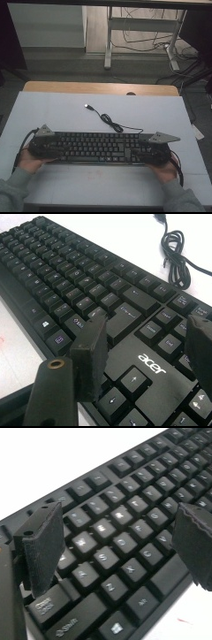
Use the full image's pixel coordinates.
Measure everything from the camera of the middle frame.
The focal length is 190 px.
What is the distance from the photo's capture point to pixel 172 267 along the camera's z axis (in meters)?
0.220

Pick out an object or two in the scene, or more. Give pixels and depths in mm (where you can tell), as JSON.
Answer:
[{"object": "logo", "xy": [151, 363], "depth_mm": 136}, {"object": "cable", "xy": [176, 263]}]

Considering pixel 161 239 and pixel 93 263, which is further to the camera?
pixel 161 239

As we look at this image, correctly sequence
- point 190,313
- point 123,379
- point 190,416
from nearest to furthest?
1. point 190,416
2. point 123,379
3. point 190,313

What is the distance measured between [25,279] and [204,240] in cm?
23.8

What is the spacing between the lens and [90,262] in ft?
0.726

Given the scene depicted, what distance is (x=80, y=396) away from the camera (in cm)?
7.7

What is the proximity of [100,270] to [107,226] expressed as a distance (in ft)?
0.493

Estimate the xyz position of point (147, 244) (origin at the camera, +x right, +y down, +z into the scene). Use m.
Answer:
(0.059, -0.108, 0.269)

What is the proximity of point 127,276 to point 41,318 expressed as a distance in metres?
0.092

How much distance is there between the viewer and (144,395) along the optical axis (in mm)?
124

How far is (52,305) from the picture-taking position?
7.44 inches

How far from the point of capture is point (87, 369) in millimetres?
74

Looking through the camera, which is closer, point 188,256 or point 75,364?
point 75,364

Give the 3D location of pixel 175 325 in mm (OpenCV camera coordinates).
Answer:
(56, 5, 150)

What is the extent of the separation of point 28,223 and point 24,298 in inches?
7.23

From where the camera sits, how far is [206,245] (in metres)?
0.247

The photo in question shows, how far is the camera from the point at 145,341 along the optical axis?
0.486 ft
